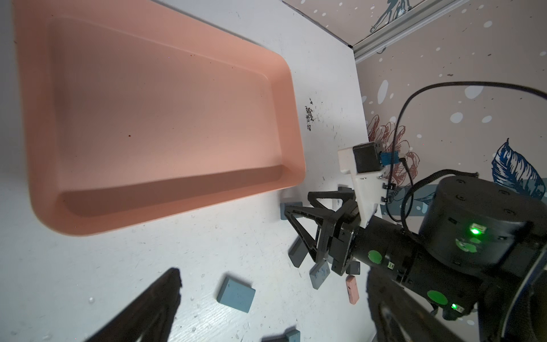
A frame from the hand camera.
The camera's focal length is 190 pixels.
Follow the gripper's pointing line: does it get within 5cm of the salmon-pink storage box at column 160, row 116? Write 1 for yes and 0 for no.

0

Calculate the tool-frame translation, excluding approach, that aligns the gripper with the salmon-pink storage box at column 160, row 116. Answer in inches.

It's 4.7in to the left and 1.6in up.

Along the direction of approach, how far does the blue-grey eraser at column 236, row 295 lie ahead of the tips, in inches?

The blue-grey eraser at column 236, row 295: 3.1in.

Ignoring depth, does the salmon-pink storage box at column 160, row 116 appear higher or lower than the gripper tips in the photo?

In the photo, the salmon-pink storage box at column 160, row 116 appears higher than the gripper tips.

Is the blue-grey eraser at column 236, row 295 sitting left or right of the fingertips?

Easy: left.

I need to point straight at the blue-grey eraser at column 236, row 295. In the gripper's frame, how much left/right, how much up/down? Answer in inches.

Go 1.7in to the left and 5.6in down.

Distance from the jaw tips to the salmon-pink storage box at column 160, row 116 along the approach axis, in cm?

Estimated 14.4cm.

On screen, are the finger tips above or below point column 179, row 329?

The finger tips appear above point column 179, row 329 in the frame.

